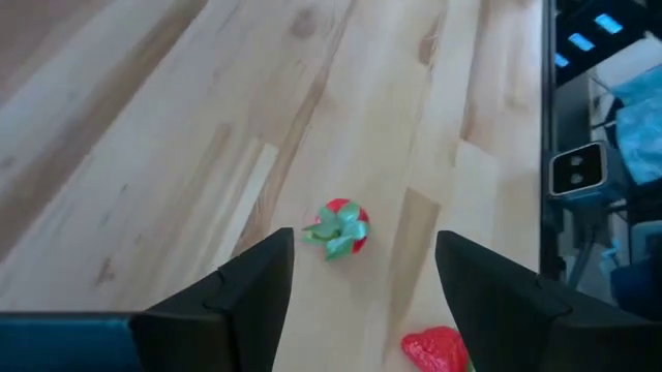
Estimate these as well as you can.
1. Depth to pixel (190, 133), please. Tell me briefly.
Roughly 196 millimeters.
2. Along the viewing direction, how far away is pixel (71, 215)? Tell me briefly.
Roughly 160 millimeters from the viewpoint.
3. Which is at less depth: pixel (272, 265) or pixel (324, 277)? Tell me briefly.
Pixel (272, 265) is in front.
